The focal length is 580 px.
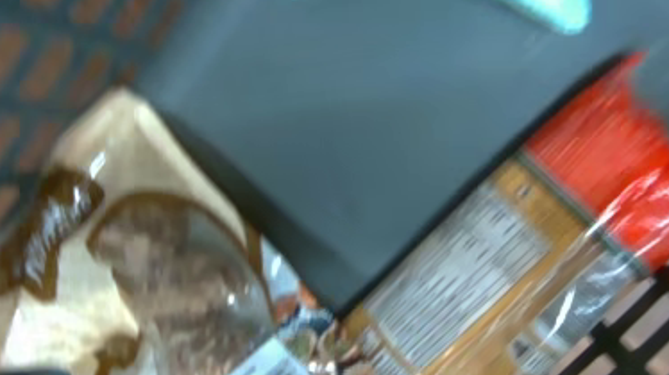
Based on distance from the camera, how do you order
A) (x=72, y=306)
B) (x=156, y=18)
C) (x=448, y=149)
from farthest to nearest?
(x=72, y=306) → (x=448, y=149) → (x=156, y=18)

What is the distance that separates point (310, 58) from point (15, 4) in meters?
0.12

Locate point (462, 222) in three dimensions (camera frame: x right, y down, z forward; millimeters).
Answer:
(58, 16, 257)

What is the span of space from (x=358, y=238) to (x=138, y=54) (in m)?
0.13

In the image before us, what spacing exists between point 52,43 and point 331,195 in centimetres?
13.2

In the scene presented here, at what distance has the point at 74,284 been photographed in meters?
0.29

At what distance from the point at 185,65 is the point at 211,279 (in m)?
0.10

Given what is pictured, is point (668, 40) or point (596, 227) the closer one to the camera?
point (596, 227)

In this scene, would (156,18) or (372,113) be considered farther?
(372,113)

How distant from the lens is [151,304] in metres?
0.27

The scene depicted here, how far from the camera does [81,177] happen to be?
0.891 ft

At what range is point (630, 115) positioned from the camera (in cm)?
22.7

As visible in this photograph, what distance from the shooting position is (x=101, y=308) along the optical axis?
11.54 inches

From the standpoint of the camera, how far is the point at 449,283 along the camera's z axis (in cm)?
25.3

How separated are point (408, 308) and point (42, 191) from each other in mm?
175

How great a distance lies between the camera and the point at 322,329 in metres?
0.27

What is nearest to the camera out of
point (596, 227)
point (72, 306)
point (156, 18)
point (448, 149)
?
point (596, 227)

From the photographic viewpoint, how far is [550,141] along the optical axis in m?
0.24

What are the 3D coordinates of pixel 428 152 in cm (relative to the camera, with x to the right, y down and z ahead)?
(4.4, -1.6, 27.3)

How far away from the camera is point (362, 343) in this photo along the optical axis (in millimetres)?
264

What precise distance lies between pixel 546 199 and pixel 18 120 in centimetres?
20.9

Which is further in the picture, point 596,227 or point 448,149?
point 448,149

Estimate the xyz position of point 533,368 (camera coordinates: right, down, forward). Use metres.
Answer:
(0.083, 0.075, 0.232)
